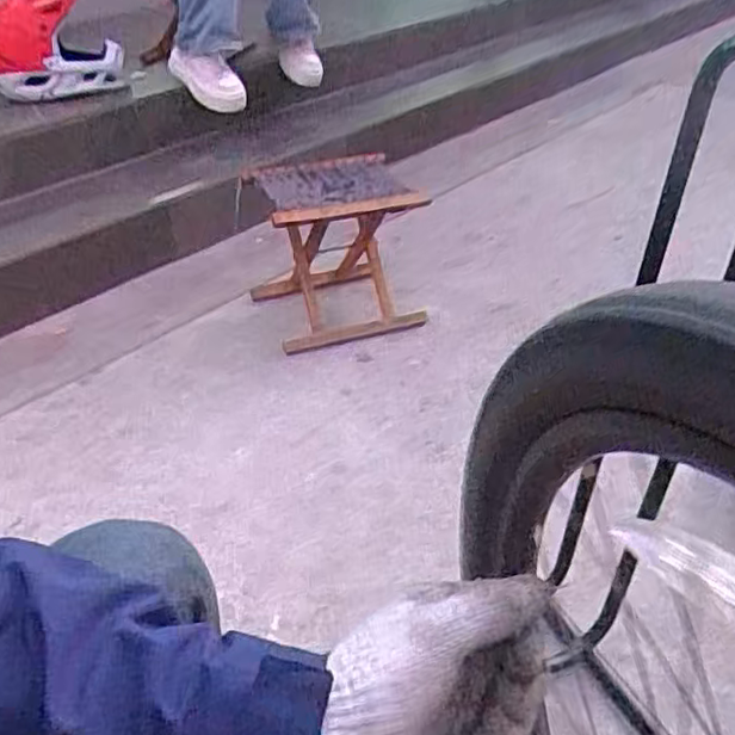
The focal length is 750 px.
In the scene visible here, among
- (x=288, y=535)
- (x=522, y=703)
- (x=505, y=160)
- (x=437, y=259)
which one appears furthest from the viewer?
(x=505, y=160)

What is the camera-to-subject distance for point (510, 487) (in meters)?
0.509

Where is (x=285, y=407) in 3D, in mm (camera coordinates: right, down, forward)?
(-144, 70, 1330)

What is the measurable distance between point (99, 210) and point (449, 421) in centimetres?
95.8

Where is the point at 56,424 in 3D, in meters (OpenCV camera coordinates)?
(-0.536, 0.098, 1.302)

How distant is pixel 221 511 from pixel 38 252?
2.524ft

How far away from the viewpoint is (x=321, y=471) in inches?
47.73

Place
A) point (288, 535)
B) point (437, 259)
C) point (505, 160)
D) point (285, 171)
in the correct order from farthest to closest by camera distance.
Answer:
point (505, 160) > point (437, 259) > point (285, 171) > point (288, 535)

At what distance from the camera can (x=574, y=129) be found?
1.901 meters

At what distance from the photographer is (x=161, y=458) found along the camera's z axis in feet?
4.042

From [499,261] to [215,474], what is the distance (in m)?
0.780

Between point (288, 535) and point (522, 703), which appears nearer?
point (522, 703)

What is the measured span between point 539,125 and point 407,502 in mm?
1221

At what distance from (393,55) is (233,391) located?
3.148 feet

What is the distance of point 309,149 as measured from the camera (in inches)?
84.84

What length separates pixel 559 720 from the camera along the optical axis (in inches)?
34.32

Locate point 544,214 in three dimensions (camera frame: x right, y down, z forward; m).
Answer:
(0.406, -0.351, 1.727)

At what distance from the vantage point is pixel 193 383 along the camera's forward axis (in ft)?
4.521

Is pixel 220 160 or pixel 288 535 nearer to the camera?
pixel 288 535

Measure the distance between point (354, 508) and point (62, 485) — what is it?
46.9 centimetres

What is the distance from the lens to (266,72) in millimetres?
1938

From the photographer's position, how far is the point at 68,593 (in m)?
0.376

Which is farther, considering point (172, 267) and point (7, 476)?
point (172, 267)
